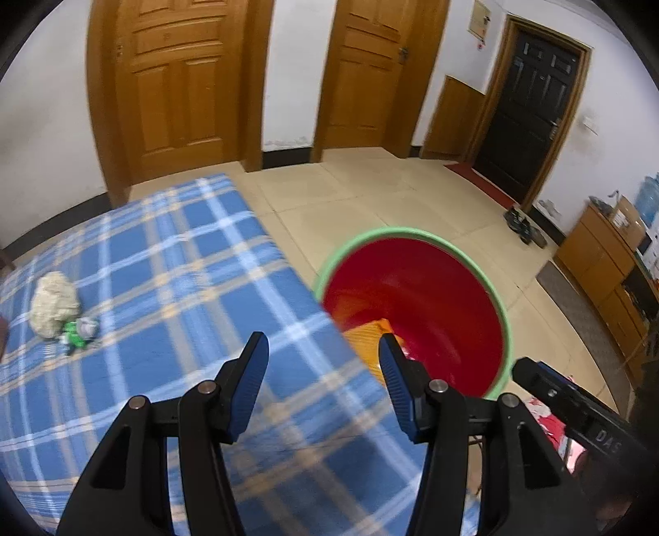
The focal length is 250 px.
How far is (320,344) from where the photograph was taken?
18.9cm

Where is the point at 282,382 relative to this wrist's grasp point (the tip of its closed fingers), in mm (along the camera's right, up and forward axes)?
(-31, -42, 34)

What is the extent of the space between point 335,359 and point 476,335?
0.765 feet

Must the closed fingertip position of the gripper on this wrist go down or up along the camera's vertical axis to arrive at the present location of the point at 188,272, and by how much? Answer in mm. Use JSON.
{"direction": "up", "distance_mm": 35}

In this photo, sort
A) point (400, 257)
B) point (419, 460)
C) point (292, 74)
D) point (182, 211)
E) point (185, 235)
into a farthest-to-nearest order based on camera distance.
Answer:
1. point (292, 74)
2. point (400, 257)
3. point (182, 211)
4. point (185, 235)
5. point (419, 460)

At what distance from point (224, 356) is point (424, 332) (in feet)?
1.195

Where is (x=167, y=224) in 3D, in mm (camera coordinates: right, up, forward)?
(-185, 56, 249)

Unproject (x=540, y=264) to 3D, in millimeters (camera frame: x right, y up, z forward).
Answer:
(1524, 58, 1328)

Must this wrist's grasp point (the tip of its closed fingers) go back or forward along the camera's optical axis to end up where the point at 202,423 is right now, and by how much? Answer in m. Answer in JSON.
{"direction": "back", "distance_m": 0.074}

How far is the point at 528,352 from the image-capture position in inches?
33.00

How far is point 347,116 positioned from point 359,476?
2.097m

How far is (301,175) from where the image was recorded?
150.4cm

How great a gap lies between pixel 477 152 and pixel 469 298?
2.836 meters

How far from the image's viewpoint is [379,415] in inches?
6.18

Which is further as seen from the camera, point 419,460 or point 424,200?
point 424,200

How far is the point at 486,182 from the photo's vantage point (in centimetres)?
216.9

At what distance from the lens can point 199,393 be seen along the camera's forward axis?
0.223ft

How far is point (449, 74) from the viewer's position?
1.486 m

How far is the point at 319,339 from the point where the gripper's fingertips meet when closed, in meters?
0.063

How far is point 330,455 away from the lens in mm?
135

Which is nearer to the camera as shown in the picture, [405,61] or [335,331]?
[335,331]

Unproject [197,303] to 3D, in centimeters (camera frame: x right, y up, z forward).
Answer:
(-10.9, -2.6, 19.4)

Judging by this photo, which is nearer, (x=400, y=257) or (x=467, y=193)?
(x=400, y=257)

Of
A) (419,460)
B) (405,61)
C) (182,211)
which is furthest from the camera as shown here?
(405,61)

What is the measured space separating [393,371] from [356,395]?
8.7 cm

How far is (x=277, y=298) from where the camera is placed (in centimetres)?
21.0

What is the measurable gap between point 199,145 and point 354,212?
1.083m
